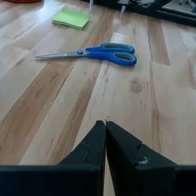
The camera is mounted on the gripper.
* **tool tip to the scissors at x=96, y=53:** 9.5 in.
